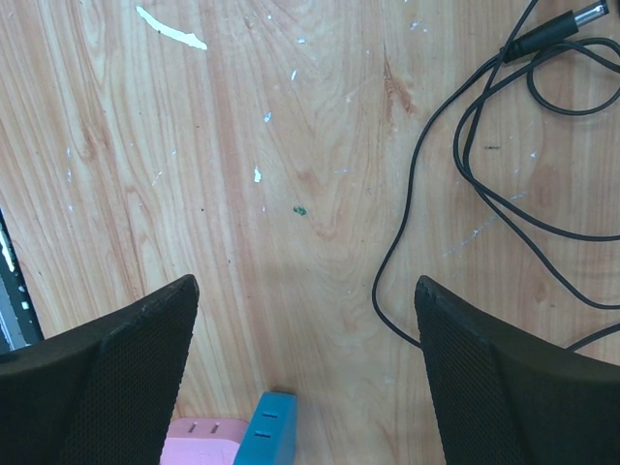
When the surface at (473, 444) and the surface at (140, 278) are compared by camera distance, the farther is the surface at (140, 278).
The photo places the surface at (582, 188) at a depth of 17.3 cm.
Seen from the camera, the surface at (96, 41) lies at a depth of 18.5 cm.
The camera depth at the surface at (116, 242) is 21.2 cm.
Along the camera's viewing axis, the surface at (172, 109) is 18.9 cm out.
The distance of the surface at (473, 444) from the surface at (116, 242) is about 18.5 cm.
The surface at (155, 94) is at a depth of 18.8 cm.
